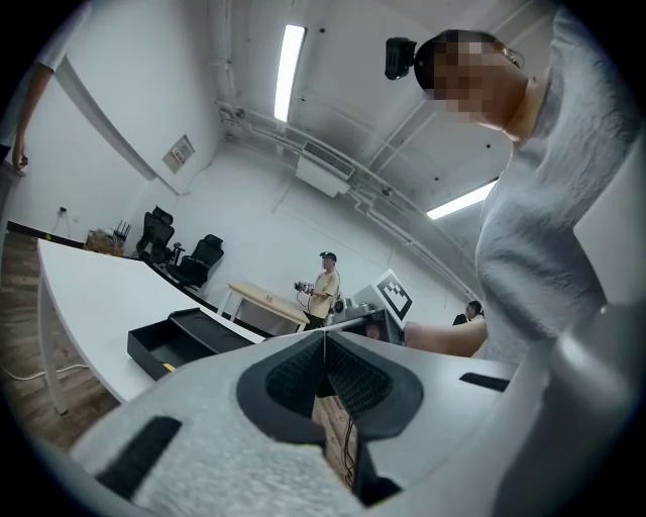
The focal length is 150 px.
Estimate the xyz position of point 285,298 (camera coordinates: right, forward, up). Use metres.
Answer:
(-0.665, 2.618, -0.760)

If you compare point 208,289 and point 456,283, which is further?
point 456,283

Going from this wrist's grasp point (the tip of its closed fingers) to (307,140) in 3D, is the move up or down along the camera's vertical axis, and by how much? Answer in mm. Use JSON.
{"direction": "up", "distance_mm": 1809}

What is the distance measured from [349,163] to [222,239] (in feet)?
8.576

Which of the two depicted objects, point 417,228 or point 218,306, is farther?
point 417,228

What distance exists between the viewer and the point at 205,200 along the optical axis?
235.8cm

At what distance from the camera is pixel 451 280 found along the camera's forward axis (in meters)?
3.349

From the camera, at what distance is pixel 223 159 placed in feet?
8.195

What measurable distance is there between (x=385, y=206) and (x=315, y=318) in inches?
102.39

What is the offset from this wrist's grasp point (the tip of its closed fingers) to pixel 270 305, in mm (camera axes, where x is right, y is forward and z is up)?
(-590, 1488, -499)

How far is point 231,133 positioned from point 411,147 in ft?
11.193

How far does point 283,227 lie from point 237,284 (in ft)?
4.459

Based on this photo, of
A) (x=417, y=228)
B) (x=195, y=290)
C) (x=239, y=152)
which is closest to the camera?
(x=195, y=290)

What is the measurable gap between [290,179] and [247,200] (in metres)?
0.932

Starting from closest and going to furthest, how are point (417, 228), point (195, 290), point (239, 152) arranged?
point (195, 290)
point (239, 152)
point (417, 228)

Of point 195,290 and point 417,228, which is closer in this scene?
point 195,290

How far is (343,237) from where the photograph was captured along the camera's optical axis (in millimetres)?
2998

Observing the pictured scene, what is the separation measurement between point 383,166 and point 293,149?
160.9 centimetres

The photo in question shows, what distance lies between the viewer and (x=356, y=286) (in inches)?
116.93

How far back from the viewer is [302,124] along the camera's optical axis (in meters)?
2.182

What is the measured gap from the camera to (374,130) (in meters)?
1.852

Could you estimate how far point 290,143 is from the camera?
2.354 meters

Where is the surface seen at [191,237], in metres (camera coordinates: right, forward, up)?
(-2.360, 2.242, 0.323)

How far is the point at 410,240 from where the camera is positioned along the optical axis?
2841 millimetres

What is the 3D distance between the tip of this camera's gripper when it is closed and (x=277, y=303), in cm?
191.2

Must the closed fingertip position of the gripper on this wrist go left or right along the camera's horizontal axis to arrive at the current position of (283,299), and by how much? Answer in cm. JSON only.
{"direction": "left", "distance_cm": 65.0}

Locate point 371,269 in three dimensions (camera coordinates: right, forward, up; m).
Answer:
(1.029, 3.087, -0.280)
